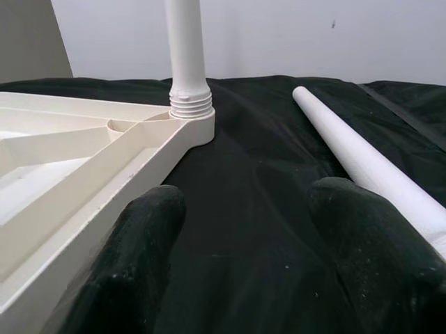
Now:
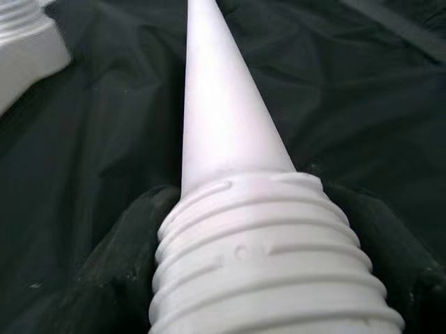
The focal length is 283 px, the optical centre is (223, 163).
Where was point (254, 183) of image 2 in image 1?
out of view
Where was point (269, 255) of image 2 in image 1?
out of view
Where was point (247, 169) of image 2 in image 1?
out of view
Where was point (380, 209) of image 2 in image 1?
on the gripper
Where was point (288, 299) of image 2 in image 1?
out of view
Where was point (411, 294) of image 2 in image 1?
on the gripper
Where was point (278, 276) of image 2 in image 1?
out of view
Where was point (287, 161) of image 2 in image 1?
out of view
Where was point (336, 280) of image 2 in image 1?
out of view
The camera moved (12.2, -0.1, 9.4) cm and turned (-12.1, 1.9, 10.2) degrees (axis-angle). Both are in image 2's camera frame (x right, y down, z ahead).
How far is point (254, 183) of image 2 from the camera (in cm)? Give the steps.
Match in image 1: out of view, so can't triangulate
Depth ≈ 6.5 cm
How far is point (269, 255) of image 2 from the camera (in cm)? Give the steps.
Match in image 1: out of view, so can't triangulate
Depth ≈ 5.6 cm
